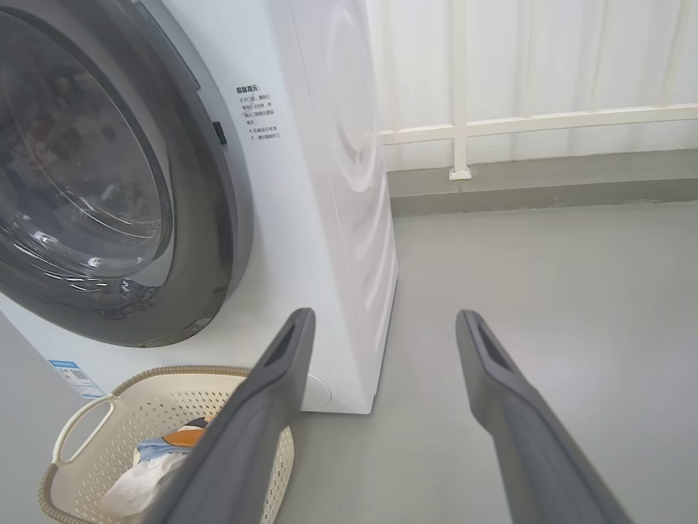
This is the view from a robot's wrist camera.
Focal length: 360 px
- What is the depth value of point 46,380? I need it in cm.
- I'd say 83.1 cm.
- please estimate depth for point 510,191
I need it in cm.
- Somewhere near 109.0 cm.
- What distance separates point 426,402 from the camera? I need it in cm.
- I'd estimate 58.7 cm.
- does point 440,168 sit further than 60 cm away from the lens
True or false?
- True.
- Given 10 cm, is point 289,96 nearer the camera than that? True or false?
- False.
